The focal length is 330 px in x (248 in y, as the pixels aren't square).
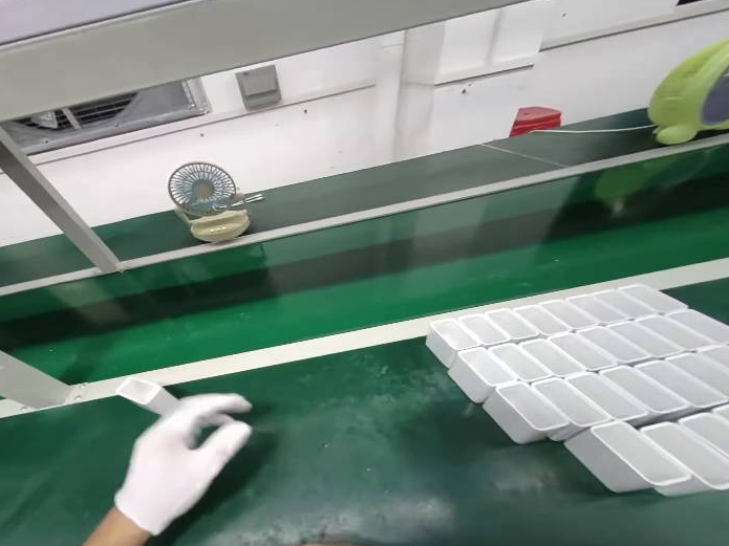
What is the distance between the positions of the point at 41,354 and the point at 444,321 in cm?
69.3

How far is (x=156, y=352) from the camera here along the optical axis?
1.511 ft

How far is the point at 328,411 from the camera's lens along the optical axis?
1.217ft

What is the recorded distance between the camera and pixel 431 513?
0.29 meters

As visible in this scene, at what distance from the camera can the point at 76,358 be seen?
0.44m

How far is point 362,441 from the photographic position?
1.119 feet

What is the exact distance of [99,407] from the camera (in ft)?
1.17

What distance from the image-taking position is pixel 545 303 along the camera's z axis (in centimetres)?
48.3

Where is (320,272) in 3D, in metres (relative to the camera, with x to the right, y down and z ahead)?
(-0.201, -0.005, 1.504)

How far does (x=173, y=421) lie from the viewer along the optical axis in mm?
237

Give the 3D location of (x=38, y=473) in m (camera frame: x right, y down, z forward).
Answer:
(-0.384, 0.319, 0.271)

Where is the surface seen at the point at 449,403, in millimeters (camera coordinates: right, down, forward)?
(95, 198, 395)

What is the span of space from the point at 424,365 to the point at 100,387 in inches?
18.36

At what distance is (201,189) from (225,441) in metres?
0.69

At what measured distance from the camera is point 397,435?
1.151ft
